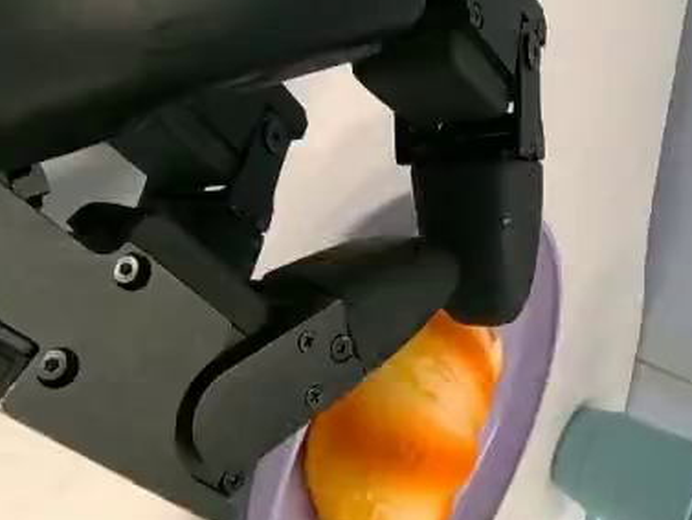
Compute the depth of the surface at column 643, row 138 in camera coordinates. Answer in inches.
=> The surface at column 643, row 138 sits about 18.0 inches away.
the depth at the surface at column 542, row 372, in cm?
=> It's roughly 36.4 centimeters from the lens.
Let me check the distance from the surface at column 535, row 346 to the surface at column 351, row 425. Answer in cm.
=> approx 14.8 centimeters
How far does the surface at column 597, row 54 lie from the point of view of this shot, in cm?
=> Its depth is about 36.1 centimeters.
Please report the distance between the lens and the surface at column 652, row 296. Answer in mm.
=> Roughly 565 millimeters from the viewpoint.
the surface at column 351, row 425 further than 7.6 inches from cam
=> Yes
